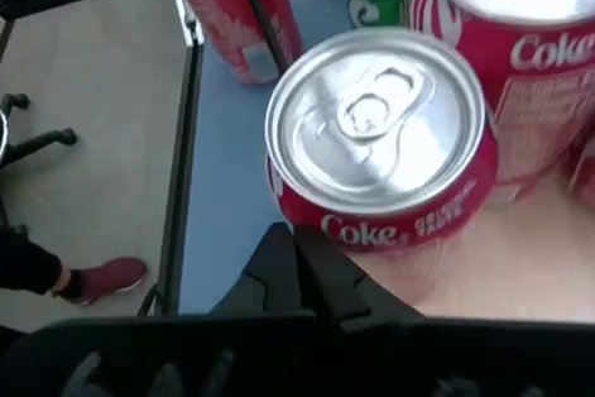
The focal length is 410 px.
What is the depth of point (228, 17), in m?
0.260
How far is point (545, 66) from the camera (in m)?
0.109
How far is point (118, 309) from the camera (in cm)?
115.3
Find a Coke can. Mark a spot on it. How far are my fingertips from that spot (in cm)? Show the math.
Where the fingertips would meet: pixel (297, 241), depth ~ 10.9 cm
Coke can: pixel (379, 143), depth ~ 10.0 cm
Forward = object depth - fingertip depth = 10.0 - 10.9 = -0.9 cm
Right of the fingertips ~ 1.9 cm
Down from the fingertips ~ -2.5 cm
Distance = sqrt(forward**2 + right**2 + down**2) = sqrt((-0.9)**2 + 1.9**2 + (-2.5)**2) = 3.3 cm
